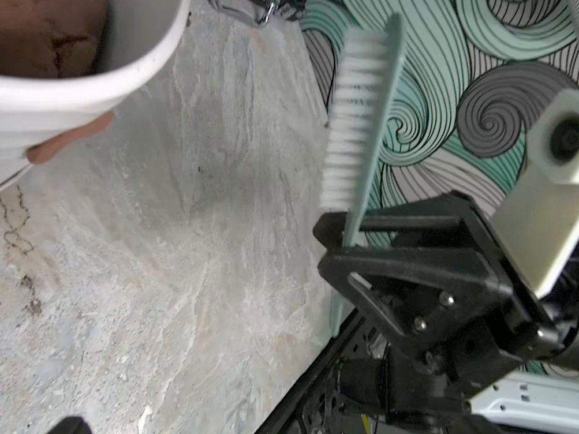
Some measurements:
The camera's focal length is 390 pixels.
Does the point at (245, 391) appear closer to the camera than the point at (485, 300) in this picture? No.
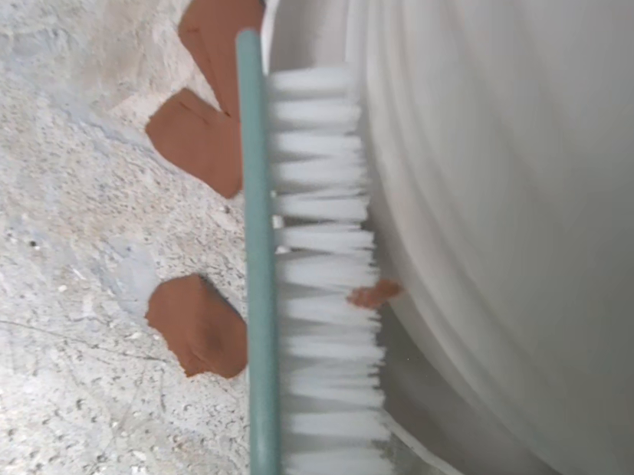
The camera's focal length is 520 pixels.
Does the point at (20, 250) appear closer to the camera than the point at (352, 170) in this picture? No.
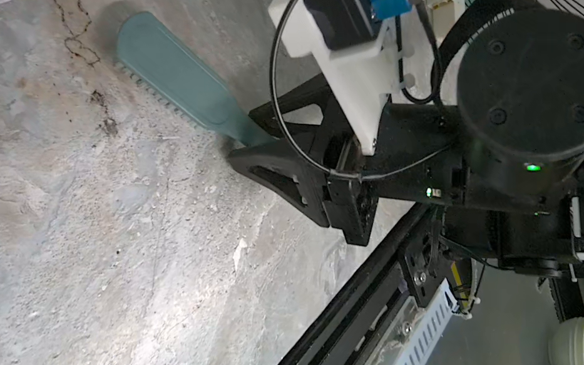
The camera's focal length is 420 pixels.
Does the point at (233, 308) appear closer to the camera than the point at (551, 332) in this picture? Yes.
